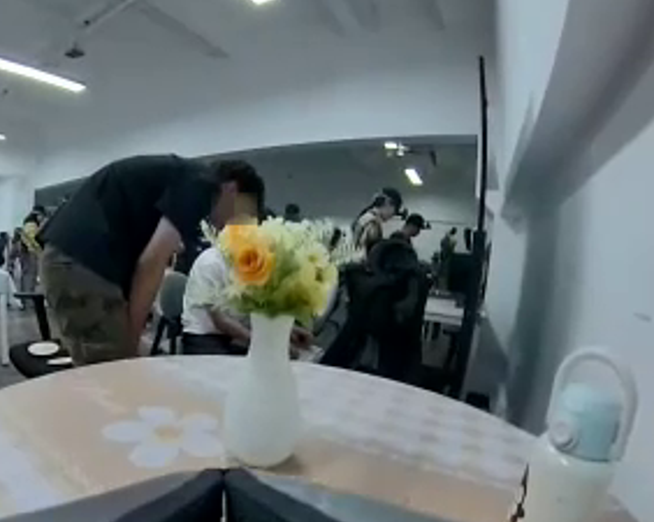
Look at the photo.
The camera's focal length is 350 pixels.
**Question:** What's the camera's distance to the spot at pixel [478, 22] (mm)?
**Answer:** About 2821 mm.

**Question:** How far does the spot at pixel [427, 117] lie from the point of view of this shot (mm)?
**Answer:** About 3133 mm.

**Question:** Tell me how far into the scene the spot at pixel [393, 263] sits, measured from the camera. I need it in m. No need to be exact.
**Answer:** About 1.53 m.

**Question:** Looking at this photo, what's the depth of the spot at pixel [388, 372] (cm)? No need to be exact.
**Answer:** About 178 cm.

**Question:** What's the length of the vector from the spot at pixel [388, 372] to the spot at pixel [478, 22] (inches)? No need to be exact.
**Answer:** About 118 in.

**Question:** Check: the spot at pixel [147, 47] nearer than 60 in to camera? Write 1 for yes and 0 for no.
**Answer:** 0

